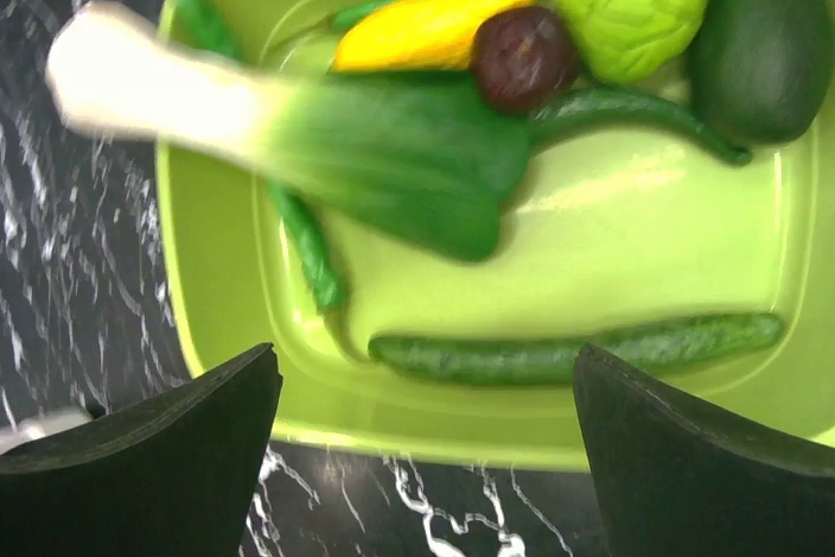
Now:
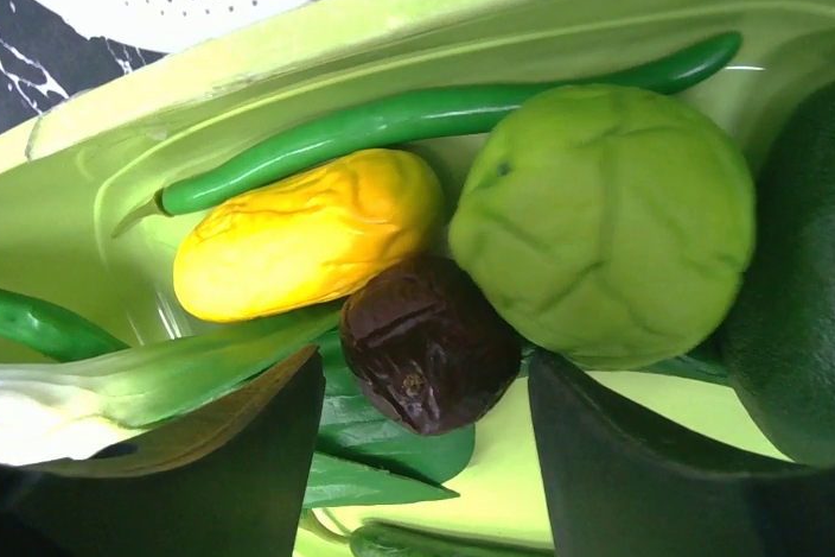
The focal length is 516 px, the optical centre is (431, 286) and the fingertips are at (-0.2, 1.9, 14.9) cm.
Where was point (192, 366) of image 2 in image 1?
[342, 94]
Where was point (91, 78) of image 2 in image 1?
out of view
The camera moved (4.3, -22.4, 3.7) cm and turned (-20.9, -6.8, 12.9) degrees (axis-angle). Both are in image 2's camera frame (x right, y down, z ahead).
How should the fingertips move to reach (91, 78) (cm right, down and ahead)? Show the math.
In image 1: out of view, so can't triangulate
Depth: about 21.8 cm
Right of the camera: about -14.6 cm
Down from the camera: about -8.9 cm
Offset = (right, down, depth) - fingertips = (-14.6, -8.9, 21.8) - (-0.2, 1.9, 14.9) = (-14.4, -10.8, 6.9) cm
Would the fingertips close on that exact spot? no
